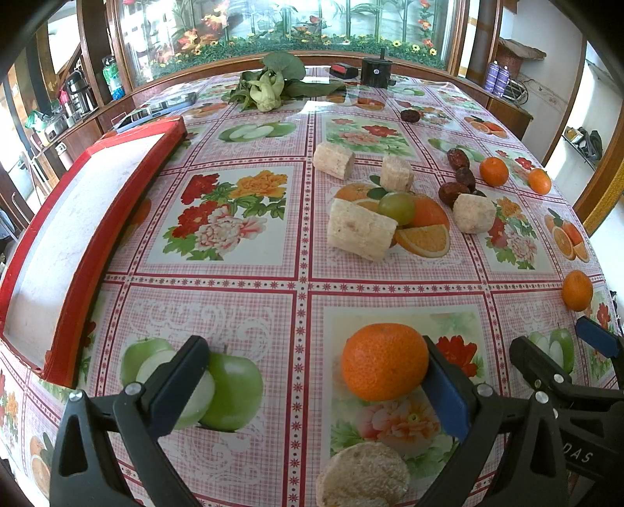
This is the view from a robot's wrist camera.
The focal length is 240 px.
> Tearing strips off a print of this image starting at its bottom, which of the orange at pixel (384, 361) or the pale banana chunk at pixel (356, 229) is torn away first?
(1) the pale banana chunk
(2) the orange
(2) the orange
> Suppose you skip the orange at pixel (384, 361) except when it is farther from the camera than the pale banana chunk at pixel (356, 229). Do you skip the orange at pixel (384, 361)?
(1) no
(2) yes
(2) yes
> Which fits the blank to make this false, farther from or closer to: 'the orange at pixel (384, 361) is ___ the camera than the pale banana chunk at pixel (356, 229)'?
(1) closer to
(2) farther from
(2) farther from
